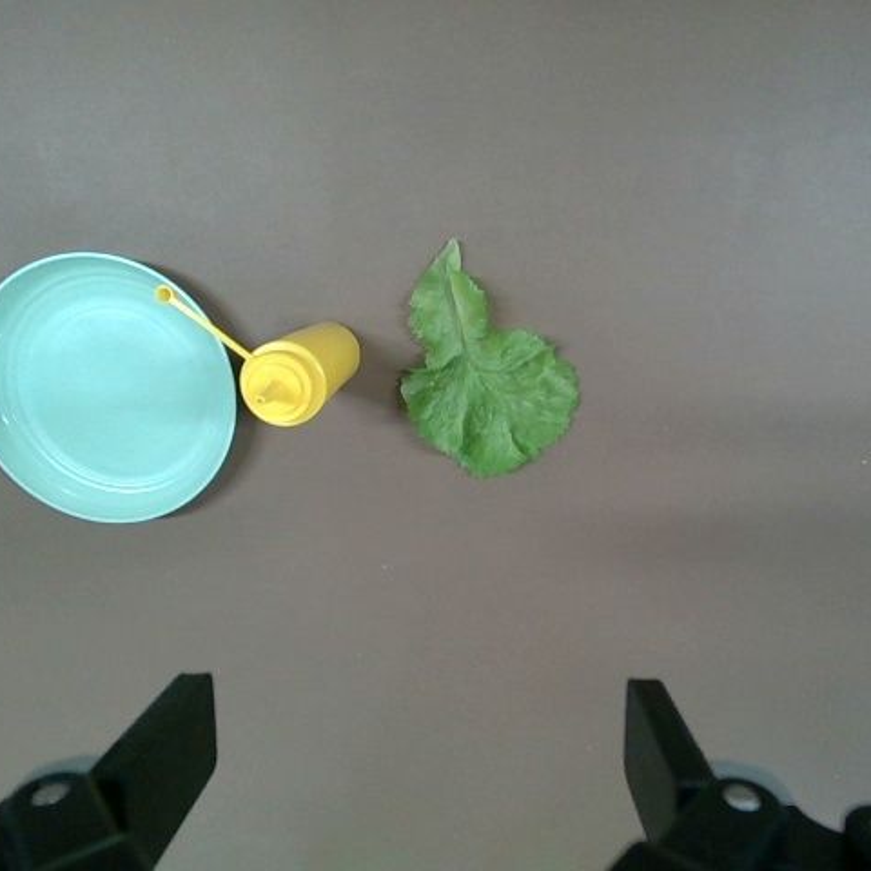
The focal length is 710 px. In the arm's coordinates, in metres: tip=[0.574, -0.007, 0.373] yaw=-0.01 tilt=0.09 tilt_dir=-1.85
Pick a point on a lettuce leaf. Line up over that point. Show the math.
Lettuce leaf: pixel (490, 398)
Where the gripper would land: (465, 420)
Offset right in the image ≈ 0.019 m
Offset up in the image ≈ 0.016 m
Image right, in the arm's axes = (cos(yaw), sin(yaw)) = (cos(-0.01), sin(-0.01)) = (1.000, -0.010)
Image up, in the arm's axes = (-sin(yaw), cos(yaw)) = (0.010, 1.000)
Move = offset right × image right + offset up × image up = 0.019 × (1.000, -0.010) + 0.016 × (0.010, 1.000) = (0.019, 0.016) m
Target = tip + move = (0.574, -0.007) + (0.019, 0.016) = (0.593, 0.009) m
Distance to move = √(0.019² + 0.016²) = 0.025 m
Lined up before moving (within 0.02 m)? 0.025 ≥ 0.02, so no
